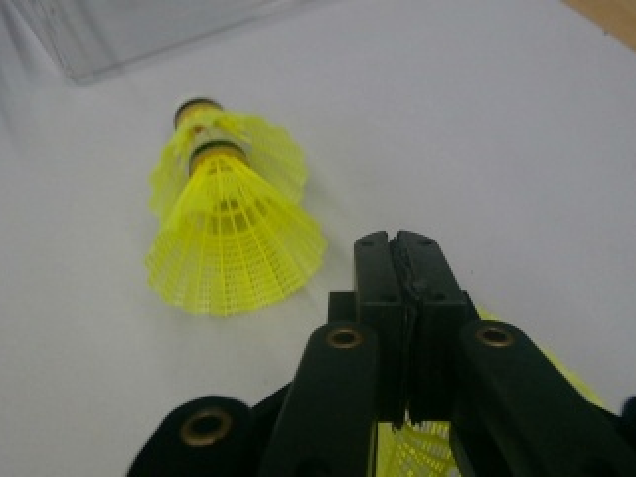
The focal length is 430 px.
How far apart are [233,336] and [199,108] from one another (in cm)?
10.9

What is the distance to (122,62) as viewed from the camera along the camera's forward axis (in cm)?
26.9

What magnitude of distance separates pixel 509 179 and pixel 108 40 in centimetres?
25.4

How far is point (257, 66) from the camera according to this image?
0.868 ft

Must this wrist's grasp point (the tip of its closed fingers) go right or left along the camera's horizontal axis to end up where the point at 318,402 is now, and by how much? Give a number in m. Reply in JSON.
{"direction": "left", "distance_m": 0.018}

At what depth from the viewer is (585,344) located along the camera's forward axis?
0.17m

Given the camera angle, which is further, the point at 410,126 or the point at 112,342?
the point at 410,126

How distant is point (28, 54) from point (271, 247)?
0.21 metres

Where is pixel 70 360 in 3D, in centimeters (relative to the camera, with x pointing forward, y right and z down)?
(18.4, -10.0, 5.0)

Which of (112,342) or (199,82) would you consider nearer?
(112,342)

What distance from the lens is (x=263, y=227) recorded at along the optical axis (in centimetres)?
19.6

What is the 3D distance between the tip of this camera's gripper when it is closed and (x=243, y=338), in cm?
9.6

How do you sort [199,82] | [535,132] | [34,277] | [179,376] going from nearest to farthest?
[179,376]
[34,277]
[535,132]
[199,82]

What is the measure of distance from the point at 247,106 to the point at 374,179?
0.285 ft

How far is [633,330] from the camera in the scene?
0.581 ft

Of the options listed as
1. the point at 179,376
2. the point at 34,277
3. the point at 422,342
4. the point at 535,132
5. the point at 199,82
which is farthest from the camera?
the point at 199,82

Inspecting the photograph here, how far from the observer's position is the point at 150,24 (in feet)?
0.93

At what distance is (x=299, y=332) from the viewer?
0.606ft

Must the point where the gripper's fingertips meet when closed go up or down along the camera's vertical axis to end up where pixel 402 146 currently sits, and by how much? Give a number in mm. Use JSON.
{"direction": "up", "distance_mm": 57}

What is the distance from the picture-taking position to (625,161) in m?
0.22

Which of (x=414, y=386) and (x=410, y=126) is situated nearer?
(x=414, y=386)

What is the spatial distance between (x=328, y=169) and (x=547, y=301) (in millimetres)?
123

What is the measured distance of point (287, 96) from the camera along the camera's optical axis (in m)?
0.25

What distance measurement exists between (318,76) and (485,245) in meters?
0.14

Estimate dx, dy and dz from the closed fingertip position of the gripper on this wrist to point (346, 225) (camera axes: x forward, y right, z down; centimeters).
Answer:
(9.8, -0.4, -1.3)

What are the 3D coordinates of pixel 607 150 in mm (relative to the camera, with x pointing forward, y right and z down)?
(225, 160, -49)

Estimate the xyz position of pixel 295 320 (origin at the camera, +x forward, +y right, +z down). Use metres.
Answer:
(0.187, -0.009, 0.035)
